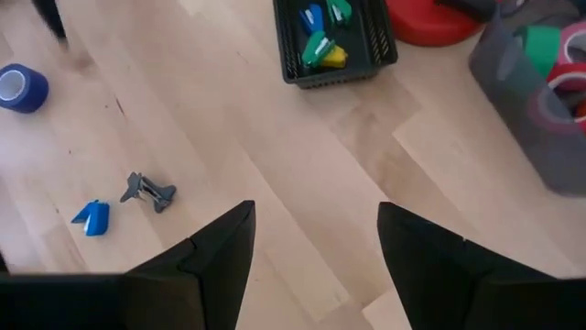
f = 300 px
which way must the green tape roll travel sideways to end up centred in the photo? left
Seen in this image, does the black basket at (364, 38) lie right or left of the gripper? right
